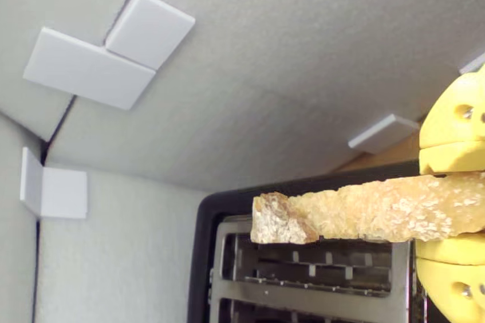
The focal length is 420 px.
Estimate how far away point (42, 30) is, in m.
0.403
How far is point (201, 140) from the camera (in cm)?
60.7
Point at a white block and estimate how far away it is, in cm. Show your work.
Location: (153, 26)
Edges: (119, 17), (176, 46)
Size in the image = sqrt((176 - 119)^2 + (46 - 17)^2) = 64 px
Physical size: about 6.5 cm
Distance from the camera = focal length * physical size / size in the image = 420 * 6.5 / 64 = 42.7 cm
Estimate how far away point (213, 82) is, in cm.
50.2
